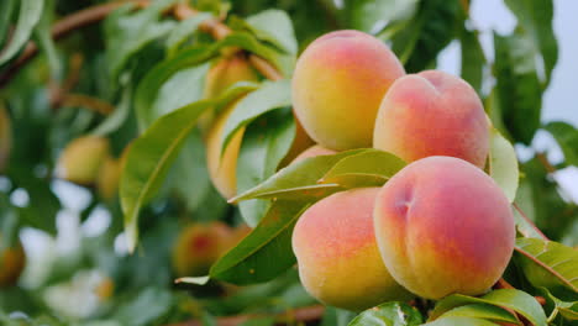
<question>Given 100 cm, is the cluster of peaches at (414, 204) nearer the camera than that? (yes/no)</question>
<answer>yes</answer>
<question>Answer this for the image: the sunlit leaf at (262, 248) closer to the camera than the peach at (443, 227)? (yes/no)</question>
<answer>no</answer>
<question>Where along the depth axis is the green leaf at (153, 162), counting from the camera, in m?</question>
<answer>Close to 0.660 m.</answer>
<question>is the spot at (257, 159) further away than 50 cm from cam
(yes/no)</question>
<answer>yes</answer>
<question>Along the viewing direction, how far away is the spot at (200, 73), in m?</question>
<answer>0.723 m or so.</answer>
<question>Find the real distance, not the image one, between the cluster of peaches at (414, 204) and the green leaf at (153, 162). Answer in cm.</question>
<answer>Estimated: 23.7 cm.</answer>
